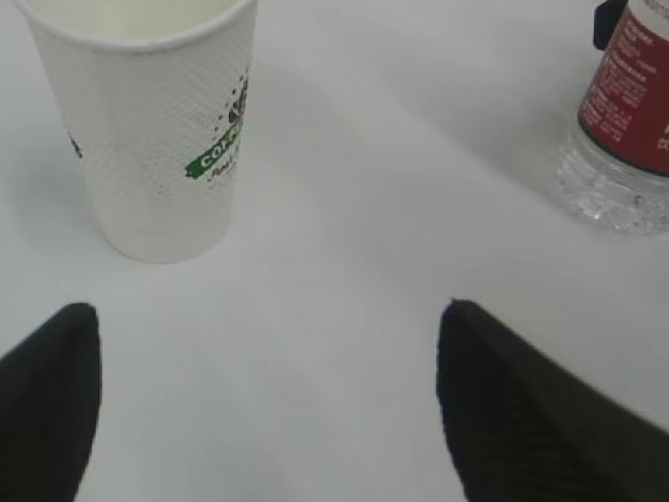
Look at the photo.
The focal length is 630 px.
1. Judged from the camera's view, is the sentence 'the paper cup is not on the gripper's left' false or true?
false
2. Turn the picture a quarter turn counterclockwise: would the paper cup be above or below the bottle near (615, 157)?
below
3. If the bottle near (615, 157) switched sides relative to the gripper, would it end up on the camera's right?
no
